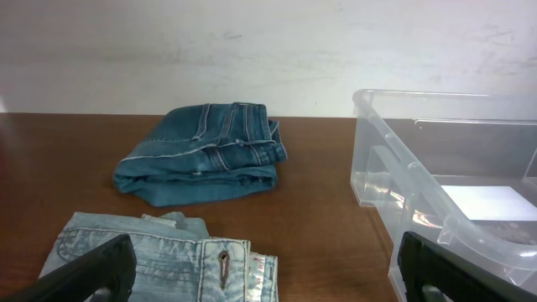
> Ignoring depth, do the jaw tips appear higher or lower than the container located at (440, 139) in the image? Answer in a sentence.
The jaw tips are lower in the image.
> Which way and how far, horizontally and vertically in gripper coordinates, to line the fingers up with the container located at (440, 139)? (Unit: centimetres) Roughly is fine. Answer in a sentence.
To center the container located at (440, 139) on the tool axis, the gripper moves 25 centimetres right and 9 centimetres down.
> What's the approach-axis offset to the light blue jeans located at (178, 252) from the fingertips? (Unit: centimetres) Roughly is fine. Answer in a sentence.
Projected onto the approach axis, the distance from the fingertips to the light blue jeans located at (178, 252) comes to 11 centimetres.
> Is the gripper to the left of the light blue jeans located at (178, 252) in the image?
No
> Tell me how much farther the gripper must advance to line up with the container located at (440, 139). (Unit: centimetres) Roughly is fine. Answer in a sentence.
The along-axis distance from the fingertips to the container located at (440, 139) works out to 30 centimetres.
